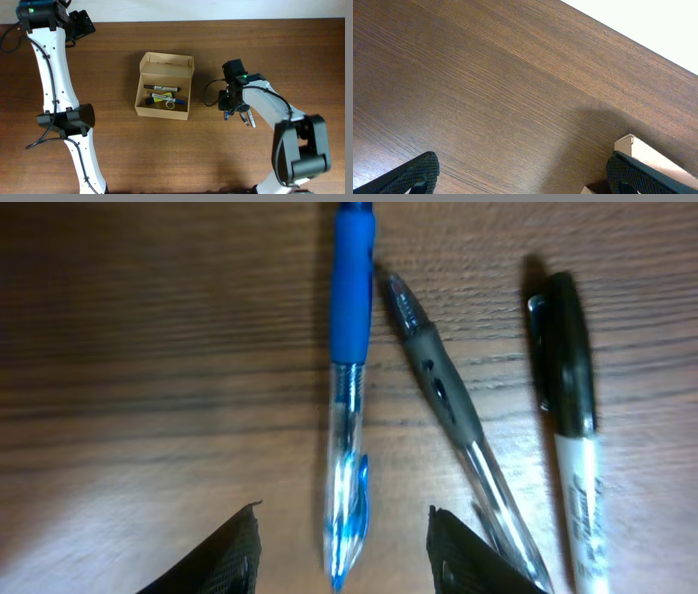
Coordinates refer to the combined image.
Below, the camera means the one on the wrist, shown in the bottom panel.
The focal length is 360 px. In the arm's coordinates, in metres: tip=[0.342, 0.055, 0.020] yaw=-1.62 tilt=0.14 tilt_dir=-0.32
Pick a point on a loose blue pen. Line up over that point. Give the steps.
Loose blue pen: at (350, 365)
Where the gripper would land: (342, 477)
Offset right in the image: about 0.001 m
Offset up in the image: about 0.039 m
Image right, in the arm's axes = (cos(yaw), sin(yaw)) = (cos(-1.62), sin(-1.62)) = (-0.049, -0.999)
Image up, in the arm's axes = (-sin(yaw), cos(yaw)) = (0.999, -0.049)
Move = offset right * image right + offset up * image up = 0.001 * (-0.049, -0.999) + 0.039 * (0.999, -0.049) = (0.039, -0.003) m
New position = tip + move = (0.342, 0.055) + (0.039, -0.003) = (0.381, 0.052) m
Distance to move = sqrt(0.039^2 + (-0.003)^2) = 0.039 m
Already lined up (within 0.02 m)? 0.039 >= 0.02, so no
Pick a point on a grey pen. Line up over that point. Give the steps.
Grey pen: at (452, 409)
Where the gripper would land: (342, 477)
Offset right in the image: about 0.035 m
Offset up in the image: about 0.025 m
Image right, in the arm's axes = (cos(yaw), sin(yaw)) = (cos(-1.62), sin(-1.62)) = (-0.049, -0.999)
Image up, in the arm's axes = (-sin(yaw), cos(yaw)) = (0.999, -0.049)
Move = offset right * image right + offset up * image up = 0.035 * (-0.049, -0.999) + 0.025 * (0.999, -0.049) = (0.023, -0.036) m
New position = tip + move = (0.342, 0.055) + (0.023, -0.036) = (0.365, 0.019) m
Distance to move = sqrt(0.023^2 + (-0.036)^2) = 0.043 m
Already lined up (within 0.02 m)? 0.043 >= 0.02, so no
